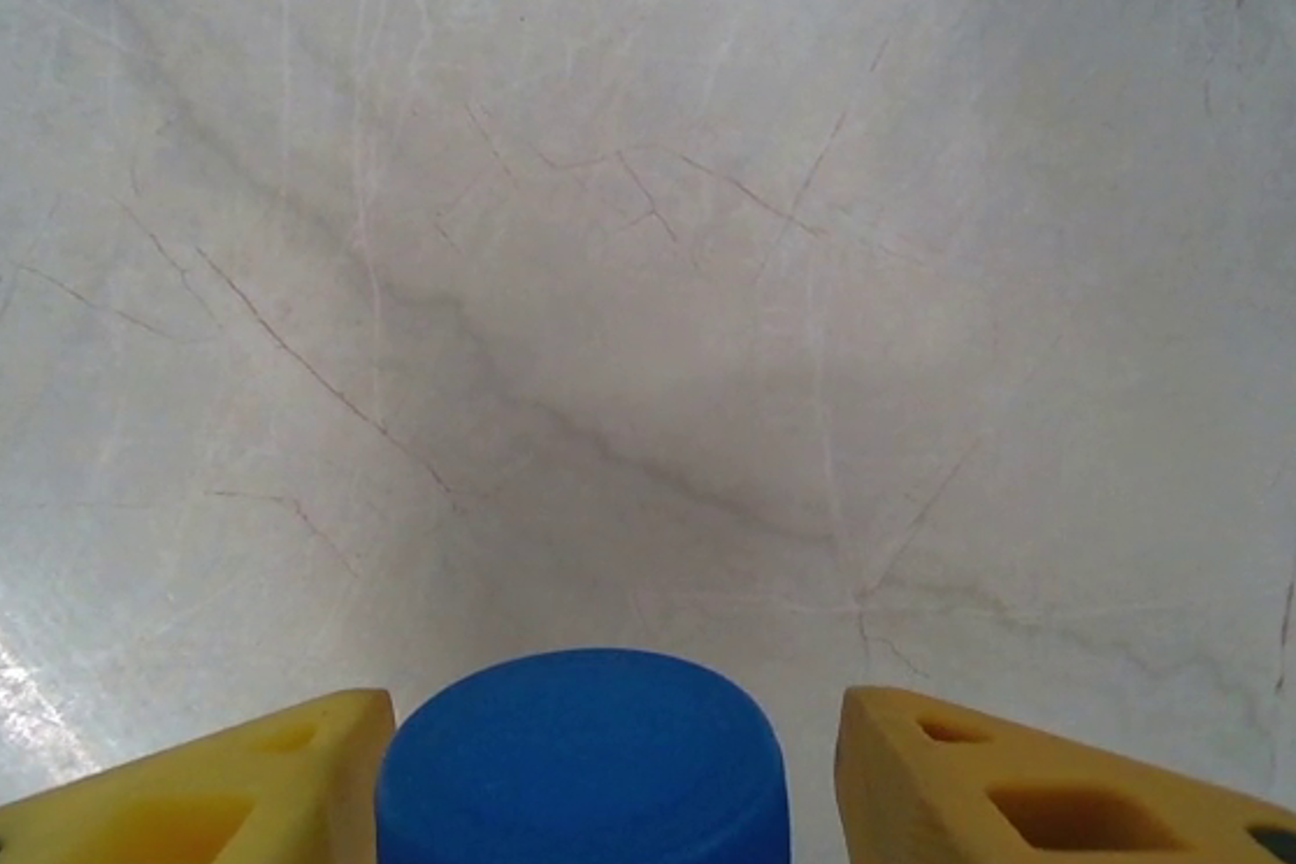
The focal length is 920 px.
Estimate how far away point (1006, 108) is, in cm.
12.2
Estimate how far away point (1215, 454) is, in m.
0.132
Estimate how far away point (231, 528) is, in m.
0.114
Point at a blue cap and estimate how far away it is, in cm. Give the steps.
Pixel: (591, 800)
Edge pixels: (377, 800), (786, 800)
Size in the image = 786 − 377 = 409 px
Real size ≈ 3.1 cm
Distance from the camera = focal length × real size / size in the image = 920 × 3.1 / 409 = 7.0 cm
